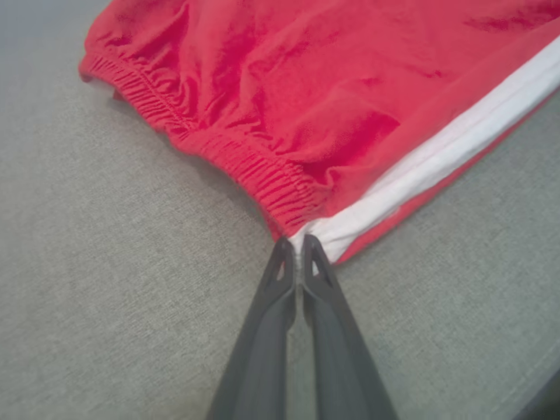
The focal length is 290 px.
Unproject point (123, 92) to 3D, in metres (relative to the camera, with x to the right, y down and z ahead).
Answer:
(-0.088, -0.066, 0.170)

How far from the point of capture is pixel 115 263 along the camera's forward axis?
146mm

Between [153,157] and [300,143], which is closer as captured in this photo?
[300,143]

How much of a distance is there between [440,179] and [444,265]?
4.2 centimetres

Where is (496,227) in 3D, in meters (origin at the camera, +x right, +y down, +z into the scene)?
(0.112, 0.009, 0.139)

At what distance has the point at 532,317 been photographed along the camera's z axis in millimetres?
118

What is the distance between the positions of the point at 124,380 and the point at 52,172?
0.421ft

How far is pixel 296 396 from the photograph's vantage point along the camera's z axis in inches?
4.62

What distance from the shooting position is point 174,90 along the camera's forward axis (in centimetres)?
17.3

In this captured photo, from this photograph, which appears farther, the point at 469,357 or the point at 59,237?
the point at 59,237

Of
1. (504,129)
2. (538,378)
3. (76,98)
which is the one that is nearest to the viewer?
(538,378)

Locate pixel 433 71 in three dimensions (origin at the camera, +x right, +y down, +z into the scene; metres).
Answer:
(0.092, -0.084, 0.167)

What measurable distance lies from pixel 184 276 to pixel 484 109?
0.174m

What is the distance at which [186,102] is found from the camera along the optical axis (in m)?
0.164

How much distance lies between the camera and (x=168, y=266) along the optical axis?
14.2 centimetres

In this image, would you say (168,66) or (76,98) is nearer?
(168,66)

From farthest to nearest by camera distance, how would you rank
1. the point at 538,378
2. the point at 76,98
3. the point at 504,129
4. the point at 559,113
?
the point at 76,98
the point at 559,113
the point at 504,129
the point at 538,378

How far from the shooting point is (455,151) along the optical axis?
0.440 feet

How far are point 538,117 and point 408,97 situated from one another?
87 mm

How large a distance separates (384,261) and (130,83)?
17.0 centimetres

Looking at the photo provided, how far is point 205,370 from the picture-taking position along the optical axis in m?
0.124

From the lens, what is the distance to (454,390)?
110 mm

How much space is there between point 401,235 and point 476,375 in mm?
69
